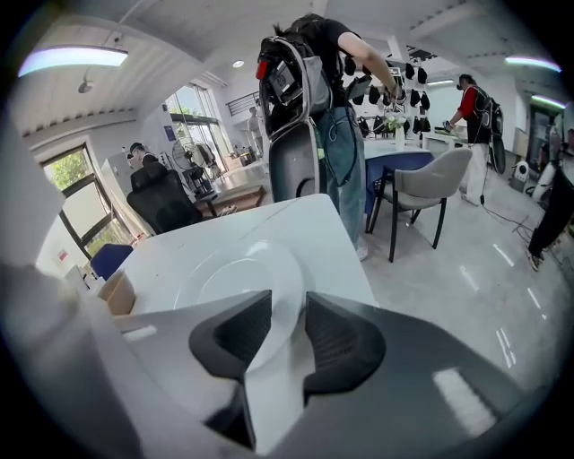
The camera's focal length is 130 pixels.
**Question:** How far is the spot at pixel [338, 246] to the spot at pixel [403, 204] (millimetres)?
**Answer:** I'd say 778 mm.

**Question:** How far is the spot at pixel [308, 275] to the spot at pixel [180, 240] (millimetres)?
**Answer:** I'd say 317 mm.

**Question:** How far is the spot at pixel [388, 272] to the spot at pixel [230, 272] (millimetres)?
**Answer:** I'd say 986 mm.

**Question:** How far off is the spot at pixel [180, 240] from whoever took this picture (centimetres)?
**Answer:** About 27.2 cm.

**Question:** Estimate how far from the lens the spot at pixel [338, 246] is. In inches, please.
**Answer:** Around 5.8 in.

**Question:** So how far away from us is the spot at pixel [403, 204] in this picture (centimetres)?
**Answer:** I'd estimate 63.1 cm.

